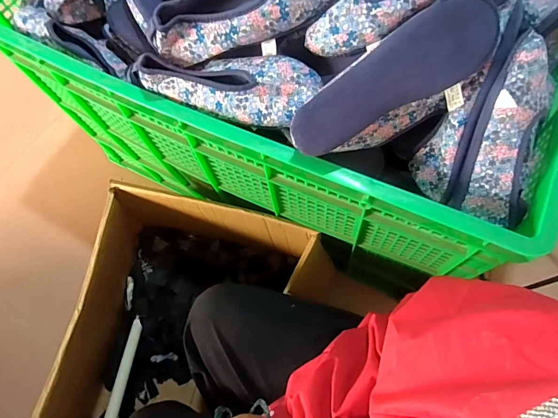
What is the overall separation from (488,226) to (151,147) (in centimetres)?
61.0

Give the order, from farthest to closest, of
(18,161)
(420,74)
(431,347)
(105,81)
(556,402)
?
(18,161)
(105,81)
(420,74)
(431,347)
(556,402)

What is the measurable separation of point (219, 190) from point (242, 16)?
355 millimetres

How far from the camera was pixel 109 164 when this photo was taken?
3.852 feet

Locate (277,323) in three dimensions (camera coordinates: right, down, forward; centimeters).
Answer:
(0.0, 17.2, 56.1)

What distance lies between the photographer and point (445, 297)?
0.39 m

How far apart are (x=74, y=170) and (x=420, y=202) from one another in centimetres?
109.9

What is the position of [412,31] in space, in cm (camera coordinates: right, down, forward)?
(14.9, -19.7, 39.8)

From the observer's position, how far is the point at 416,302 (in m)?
0.41

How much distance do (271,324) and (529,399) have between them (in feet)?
1.23

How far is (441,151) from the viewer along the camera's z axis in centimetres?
48.1

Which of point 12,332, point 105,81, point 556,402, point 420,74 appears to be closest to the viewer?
point 556,402

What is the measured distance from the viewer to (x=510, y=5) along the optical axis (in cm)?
44.1

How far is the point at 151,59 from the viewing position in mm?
516

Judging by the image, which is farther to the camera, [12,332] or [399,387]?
[12,332]

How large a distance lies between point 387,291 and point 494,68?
586 millimetres

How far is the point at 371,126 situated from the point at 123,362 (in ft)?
2.39

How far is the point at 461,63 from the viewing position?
1.372ft

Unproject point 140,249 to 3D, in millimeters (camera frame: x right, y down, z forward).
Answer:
(-330, 95, 912)

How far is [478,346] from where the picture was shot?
30.6 cm

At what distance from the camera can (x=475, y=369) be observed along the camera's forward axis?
0.965ft

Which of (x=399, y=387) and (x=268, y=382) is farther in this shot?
(x=268, y=382)

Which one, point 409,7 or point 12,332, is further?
point 12,332
